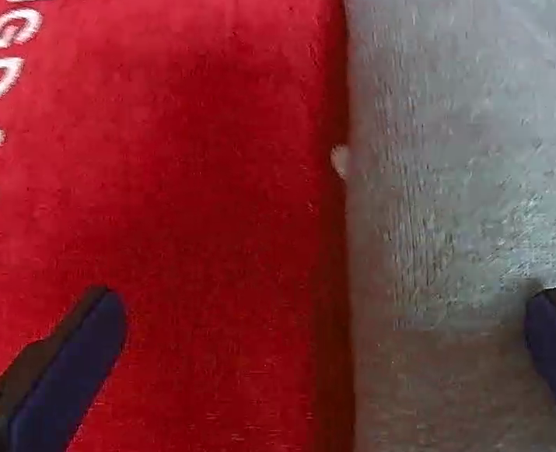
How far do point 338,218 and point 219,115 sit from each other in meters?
0.065

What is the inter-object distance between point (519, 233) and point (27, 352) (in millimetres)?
121

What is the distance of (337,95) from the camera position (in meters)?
0.201

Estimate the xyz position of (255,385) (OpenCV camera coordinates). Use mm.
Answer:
(-8, 54, 159)

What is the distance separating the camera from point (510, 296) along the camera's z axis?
0.114m

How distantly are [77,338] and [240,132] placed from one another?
0.392 feet

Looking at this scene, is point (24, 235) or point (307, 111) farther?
point (307, 111)

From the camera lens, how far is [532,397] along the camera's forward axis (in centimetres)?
10.5

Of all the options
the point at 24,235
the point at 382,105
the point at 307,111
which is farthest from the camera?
the point at 307,111

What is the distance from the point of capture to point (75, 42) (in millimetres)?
211

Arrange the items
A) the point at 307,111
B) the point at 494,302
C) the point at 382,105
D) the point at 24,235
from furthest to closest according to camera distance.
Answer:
the point at 307,111
the point at 24,235
the point at 382,105
the point at 494,302

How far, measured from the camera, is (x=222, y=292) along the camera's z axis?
0.170 m

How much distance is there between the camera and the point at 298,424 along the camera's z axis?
0.506 ft

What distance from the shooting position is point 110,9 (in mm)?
218

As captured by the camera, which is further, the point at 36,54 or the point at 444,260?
the point at 36,54

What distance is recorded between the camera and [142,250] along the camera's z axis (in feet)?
0.572

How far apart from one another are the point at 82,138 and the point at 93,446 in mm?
122

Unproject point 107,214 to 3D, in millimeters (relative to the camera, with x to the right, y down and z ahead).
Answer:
(-66, -3, 179)

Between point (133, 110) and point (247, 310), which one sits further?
point (133, 110)

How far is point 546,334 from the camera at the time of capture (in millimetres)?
99

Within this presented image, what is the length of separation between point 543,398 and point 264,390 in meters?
0.089

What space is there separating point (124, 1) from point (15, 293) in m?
0.152

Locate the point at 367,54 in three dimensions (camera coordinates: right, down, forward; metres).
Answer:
(0.033, -0.062, 0.167)
